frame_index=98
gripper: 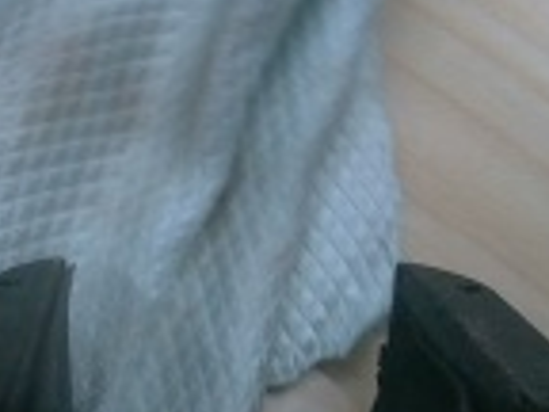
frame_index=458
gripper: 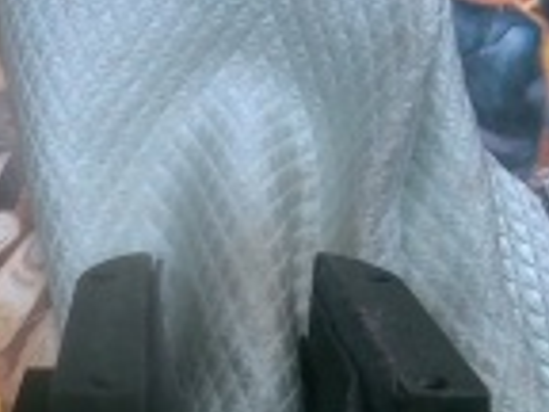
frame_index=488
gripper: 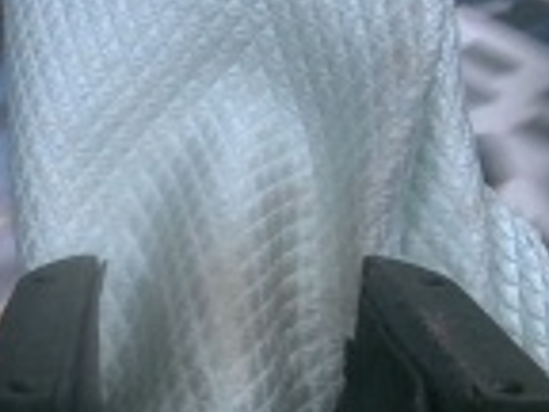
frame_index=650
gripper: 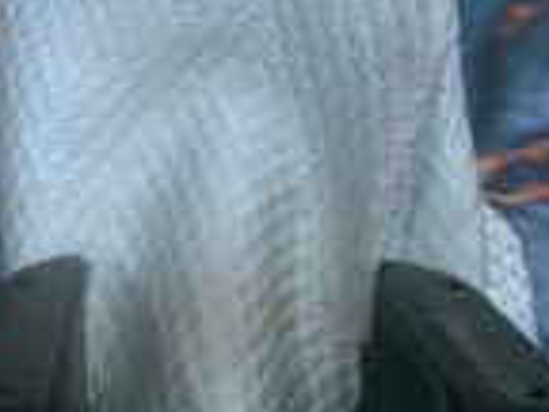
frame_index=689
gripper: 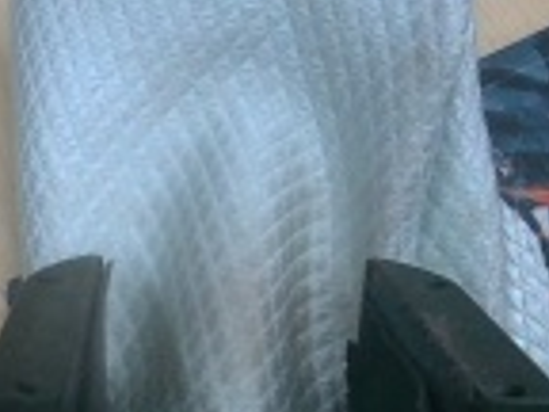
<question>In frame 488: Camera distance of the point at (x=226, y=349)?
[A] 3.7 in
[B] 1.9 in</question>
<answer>A</answer>
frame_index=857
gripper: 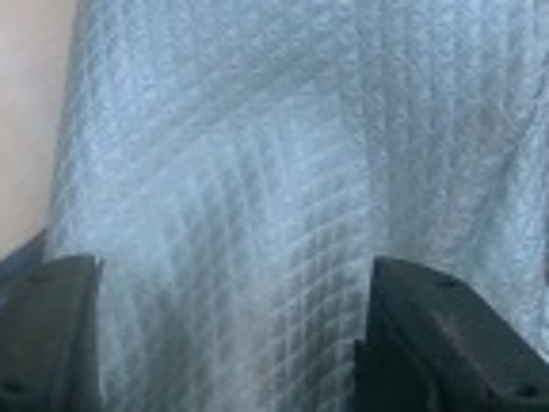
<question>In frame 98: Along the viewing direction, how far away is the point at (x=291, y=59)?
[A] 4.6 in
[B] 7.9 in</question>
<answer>A</answer>
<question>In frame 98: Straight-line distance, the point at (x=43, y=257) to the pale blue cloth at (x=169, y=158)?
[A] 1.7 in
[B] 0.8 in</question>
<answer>B</answer>
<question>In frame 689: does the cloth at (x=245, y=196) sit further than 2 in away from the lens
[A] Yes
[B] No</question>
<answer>A</answer>
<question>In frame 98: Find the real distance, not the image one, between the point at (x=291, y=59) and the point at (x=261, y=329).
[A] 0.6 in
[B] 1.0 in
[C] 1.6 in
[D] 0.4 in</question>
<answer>C</answer>
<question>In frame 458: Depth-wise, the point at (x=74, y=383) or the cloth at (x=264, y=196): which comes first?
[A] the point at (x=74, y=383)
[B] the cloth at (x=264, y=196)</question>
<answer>A</answer>
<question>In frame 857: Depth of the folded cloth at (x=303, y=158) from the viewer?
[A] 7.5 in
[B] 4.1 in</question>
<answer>B</answer>
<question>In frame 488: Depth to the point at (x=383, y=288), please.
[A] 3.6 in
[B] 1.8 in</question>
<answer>A</answer>
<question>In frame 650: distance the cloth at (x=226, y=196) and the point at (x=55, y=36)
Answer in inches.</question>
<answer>1.2 in</answer>
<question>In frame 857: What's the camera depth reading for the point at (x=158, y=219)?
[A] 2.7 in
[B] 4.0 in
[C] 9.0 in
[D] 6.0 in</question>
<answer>B</answer>
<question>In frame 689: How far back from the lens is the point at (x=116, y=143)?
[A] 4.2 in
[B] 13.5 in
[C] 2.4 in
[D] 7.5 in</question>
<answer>A</answer>
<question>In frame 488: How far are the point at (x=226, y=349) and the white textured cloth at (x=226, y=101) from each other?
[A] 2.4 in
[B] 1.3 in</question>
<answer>B</answer>
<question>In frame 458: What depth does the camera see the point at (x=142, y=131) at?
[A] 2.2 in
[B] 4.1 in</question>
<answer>B</answer>
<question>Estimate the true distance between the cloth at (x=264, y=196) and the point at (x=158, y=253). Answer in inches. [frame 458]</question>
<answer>0.6 in</answer>
